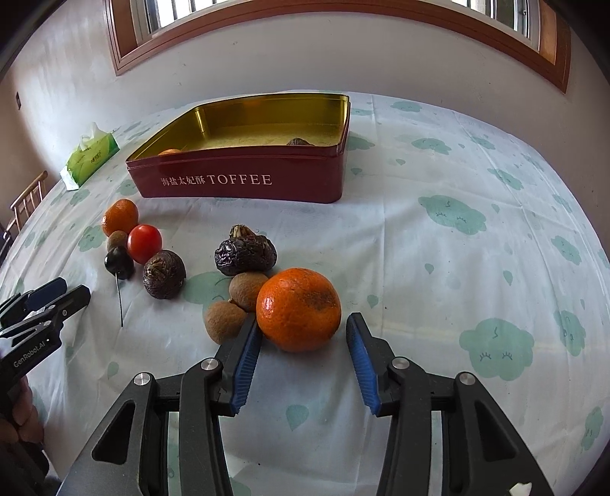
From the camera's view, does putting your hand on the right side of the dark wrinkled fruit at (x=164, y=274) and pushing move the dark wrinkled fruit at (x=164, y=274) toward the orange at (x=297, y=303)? no
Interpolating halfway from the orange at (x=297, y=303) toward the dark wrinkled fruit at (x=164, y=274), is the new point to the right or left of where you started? left
